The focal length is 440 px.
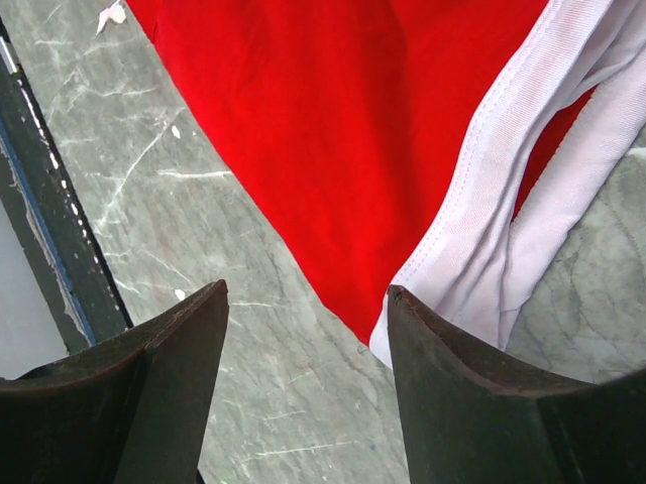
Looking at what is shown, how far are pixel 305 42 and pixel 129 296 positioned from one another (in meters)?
0.24

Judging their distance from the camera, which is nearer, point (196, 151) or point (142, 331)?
point (142, 331)

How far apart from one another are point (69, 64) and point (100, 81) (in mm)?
37

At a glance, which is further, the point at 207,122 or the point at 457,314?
the point at 207,122

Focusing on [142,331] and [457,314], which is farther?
[457,314]

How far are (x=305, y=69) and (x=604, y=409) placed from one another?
0.556 feet

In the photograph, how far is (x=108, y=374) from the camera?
0.239 feet

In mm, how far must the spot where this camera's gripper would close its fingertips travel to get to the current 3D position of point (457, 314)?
62

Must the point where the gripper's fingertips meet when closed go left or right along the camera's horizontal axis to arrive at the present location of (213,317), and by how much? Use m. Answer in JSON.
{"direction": "left", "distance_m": 0.026}

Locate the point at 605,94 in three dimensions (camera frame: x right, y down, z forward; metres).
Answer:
(0.088, -0.046, 0.136)

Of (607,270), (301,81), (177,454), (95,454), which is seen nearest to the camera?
(95,454)

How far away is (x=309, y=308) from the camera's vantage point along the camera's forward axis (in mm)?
229

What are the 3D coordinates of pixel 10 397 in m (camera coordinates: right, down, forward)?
(-0.034, 0.017, 0.046)

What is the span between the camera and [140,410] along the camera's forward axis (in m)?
0.08

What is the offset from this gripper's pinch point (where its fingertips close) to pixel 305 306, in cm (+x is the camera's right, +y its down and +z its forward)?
(-0.3, 1.6, 8.1)

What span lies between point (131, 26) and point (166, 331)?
22.4 centimetres

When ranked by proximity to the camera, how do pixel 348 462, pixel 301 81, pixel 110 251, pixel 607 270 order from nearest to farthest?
pixel 607 270 < pixel 301 81 < pixel 348 462 < pixel 110 251

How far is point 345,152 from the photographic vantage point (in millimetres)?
180

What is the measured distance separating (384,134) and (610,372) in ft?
0.39

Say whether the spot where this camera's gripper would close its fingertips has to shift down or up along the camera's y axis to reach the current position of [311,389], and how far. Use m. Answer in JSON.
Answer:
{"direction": "down", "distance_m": 0.064}

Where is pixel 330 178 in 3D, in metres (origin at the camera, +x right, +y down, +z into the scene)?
(0.003, -0.027, 0.188)

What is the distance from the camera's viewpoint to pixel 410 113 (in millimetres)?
164

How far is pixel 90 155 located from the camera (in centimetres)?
31.0

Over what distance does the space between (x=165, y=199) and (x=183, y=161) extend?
32 mm

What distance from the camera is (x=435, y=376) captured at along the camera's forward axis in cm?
8.3

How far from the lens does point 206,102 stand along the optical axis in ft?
0.71

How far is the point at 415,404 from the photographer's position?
10.1 centimetres
